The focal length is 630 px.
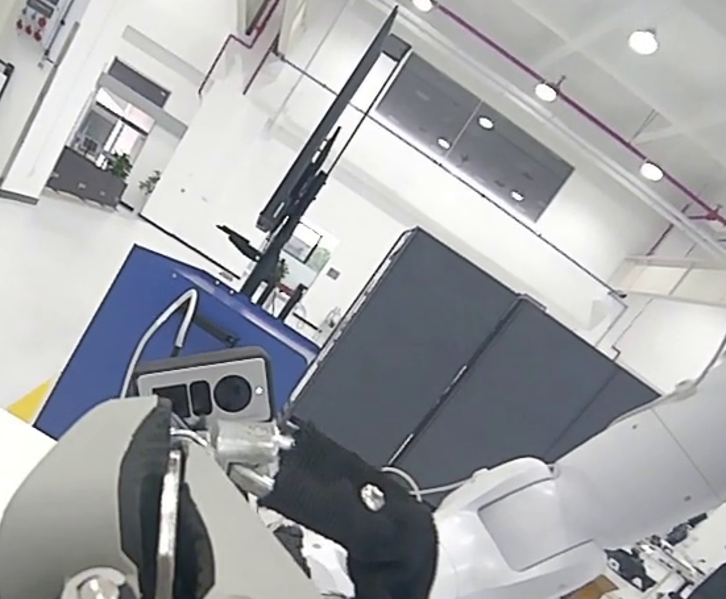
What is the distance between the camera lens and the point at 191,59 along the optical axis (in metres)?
7.145

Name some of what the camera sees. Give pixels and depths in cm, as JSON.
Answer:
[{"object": "key", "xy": [160, 570], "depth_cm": 10.2}]

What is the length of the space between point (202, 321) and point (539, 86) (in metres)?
6.560

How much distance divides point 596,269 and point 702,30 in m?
2.557

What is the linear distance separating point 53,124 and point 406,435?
3.843 metres

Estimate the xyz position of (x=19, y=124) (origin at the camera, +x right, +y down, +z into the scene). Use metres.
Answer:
(-2.760, -1.511, 5.060)

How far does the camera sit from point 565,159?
7380mm

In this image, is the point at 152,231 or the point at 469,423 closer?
the point at 469,423

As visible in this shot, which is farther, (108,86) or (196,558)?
(108,86)

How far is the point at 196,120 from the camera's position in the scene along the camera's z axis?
7.087 meters

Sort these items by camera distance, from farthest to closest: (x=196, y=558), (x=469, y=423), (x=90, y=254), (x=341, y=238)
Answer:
(x=341, y=238)
(x=90, y=254)
(x=469, y=423)
(x=196, y=558)

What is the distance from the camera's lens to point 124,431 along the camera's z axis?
0.113 metres

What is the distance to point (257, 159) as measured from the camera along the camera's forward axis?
23.541 ft

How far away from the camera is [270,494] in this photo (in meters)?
0.161

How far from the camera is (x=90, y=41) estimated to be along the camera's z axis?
5086mm

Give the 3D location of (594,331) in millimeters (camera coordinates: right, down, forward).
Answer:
(2309, 370, 7361)

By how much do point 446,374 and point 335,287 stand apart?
2.557 meters

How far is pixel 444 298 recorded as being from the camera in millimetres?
4329
